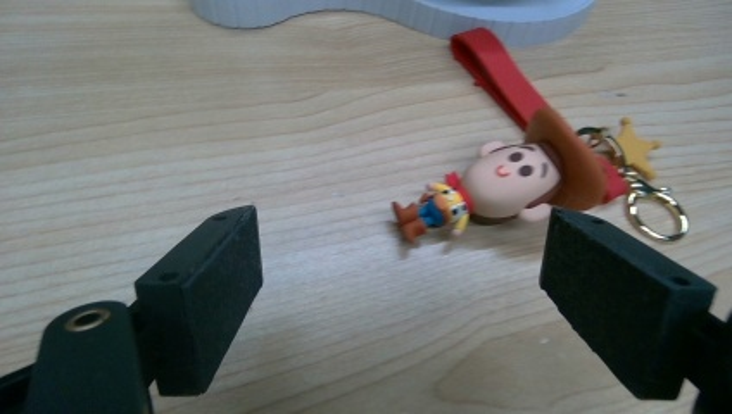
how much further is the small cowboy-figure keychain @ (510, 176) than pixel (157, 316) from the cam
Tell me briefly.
Roughly 0.132 metres.
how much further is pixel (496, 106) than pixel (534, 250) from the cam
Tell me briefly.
Roughly 0.055 metres.
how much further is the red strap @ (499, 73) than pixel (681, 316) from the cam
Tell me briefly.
Roughly 0.208 metres.
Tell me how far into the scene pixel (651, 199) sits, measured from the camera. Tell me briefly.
About 0.248 metres from the camera.
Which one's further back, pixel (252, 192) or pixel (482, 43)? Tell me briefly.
That would be pixel (482, 43).
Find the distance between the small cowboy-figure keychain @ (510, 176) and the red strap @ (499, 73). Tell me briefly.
~0.115 metres
